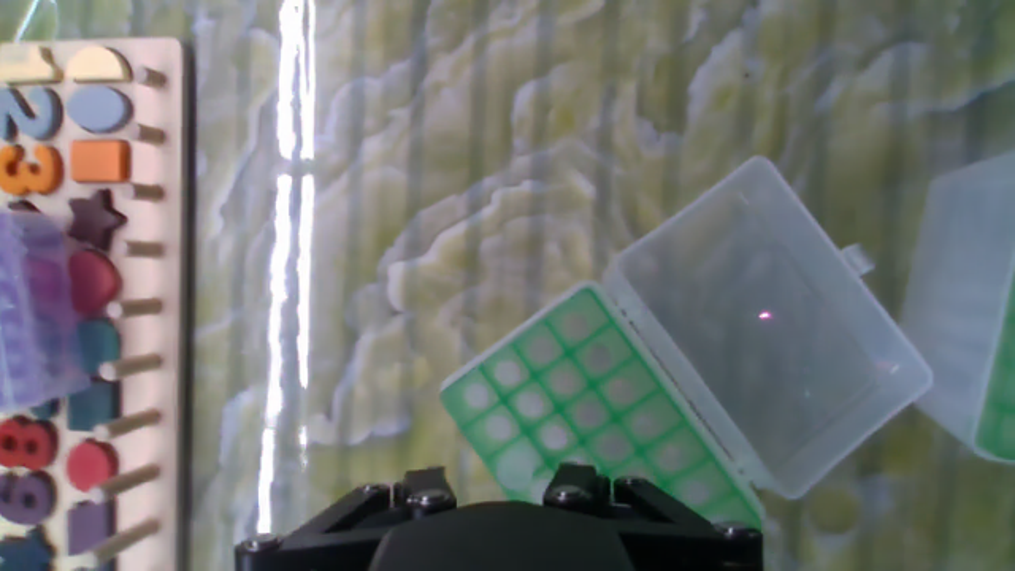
How wide must the gripper open to fit around the lid seen at (766, 327) (cm)? Tell me briefly. -> Measured across, the lid seen at (766, 327) comes to 9.9 cm.
Along the viewing direction, how far away is the lid seen at (766, 327) (cm)? Tell me briefly. -> The camera sees the lid seen at (766, 327) at a depth of 41.6 cm.
